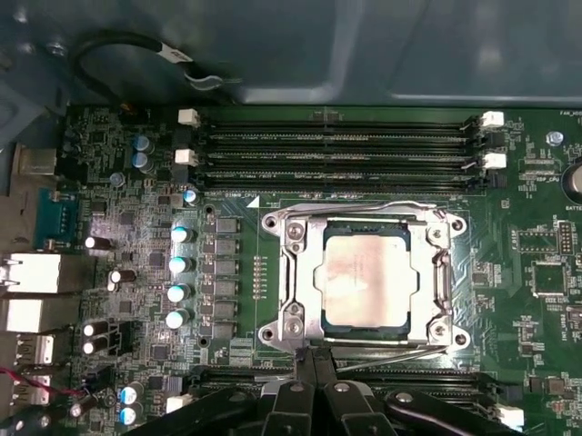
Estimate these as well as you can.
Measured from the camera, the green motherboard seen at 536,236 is 0.180 meters away.
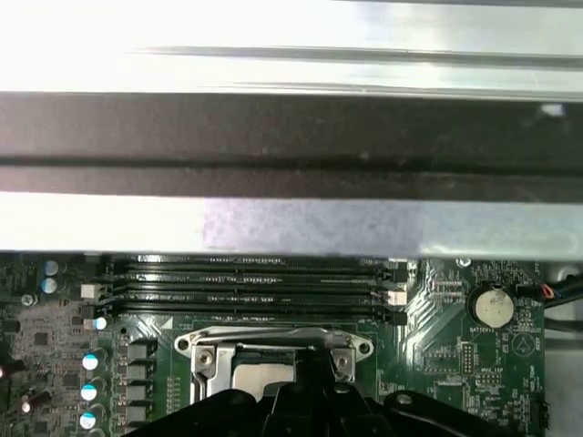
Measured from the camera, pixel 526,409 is 0.188 meters away.
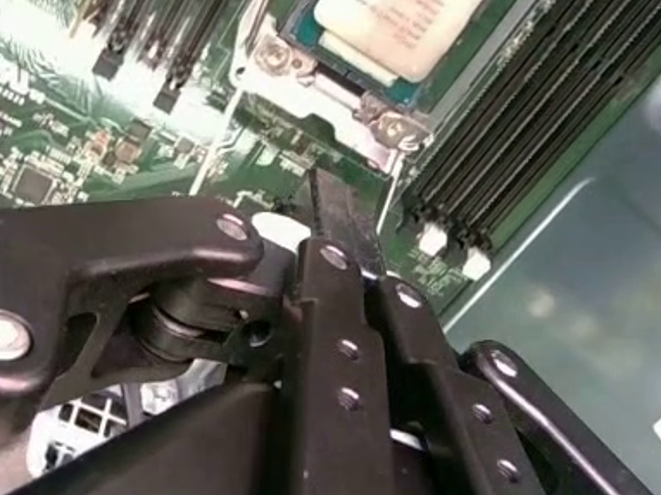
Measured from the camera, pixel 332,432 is 0.075 meters away.
